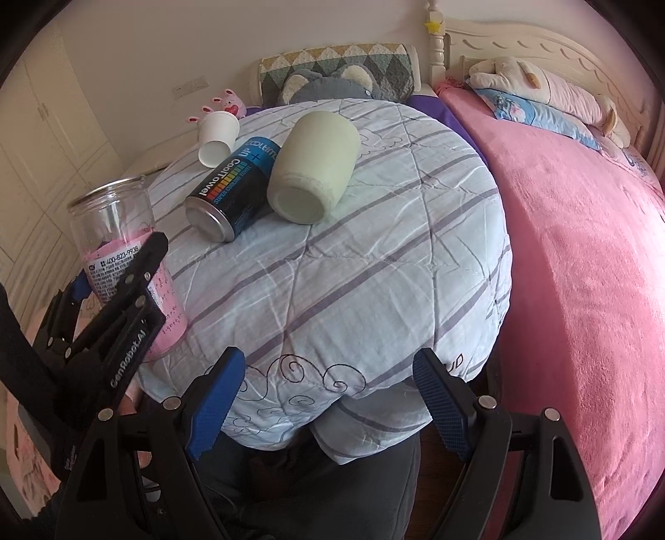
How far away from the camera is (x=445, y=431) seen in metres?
0.07

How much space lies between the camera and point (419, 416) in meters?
0.21

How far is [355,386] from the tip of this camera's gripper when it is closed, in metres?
0.05

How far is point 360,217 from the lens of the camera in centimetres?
22.3

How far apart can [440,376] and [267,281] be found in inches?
6.01

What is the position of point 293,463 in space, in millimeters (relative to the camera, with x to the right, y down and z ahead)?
(-54, 280, 330)

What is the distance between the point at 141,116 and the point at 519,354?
2.20 metres

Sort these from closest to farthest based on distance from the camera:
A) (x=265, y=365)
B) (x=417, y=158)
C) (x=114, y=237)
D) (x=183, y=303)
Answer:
1. (x=114, y=237)
2. (x=265, y=365)
3. (x=183, y=303)
4. (x=417, y=158)

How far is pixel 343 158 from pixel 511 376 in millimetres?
524

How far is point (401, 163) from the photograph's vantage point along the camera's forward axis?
0.872ft

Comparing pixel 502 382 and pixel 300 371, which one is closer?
pixel 300 371

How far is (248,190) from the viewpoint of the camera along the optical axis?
222 mm

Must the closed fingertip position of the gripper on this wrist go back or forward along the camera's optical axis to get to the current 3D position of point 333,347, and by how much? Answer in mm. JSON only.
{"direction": "forward", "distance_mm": 38}

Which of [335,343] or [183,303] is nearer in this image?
[335,343]

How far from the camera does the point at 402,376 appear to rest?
167 millimetres

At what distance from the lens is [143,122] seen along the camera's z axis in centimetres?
114.4

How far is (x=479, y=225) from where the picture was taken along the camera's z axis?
203 mm

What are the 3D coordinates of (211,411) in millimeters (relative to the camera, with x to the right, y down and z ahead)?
(-41, 44, 76)

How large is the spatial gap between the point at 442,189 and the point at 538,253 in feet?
1.03

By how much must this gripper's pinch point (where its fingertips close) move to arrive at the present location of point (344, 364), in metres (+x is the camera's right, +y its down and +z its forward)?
(0.010, 0.016, 0.034)

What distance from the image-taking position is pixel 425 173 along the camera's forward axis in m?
0.25

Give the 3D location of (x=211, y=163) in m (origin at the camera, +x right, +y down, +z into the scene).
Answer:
(-0.178, -0.187, 0.333)

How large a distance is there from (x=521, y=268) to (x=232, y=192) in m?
0.53

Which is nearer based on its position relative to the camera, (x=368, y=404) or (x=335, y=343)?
(x=335, y=343)

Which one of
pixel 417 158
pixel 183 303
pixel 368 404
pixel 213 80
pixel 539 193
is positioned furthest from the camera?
pixel 213 80

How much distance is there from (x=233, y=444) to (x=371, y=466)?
0.23 m

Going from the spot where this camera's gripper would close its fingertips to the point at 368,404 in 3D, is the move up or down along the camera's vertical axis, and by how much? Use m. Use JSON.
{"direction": "down", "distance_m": 0.081}
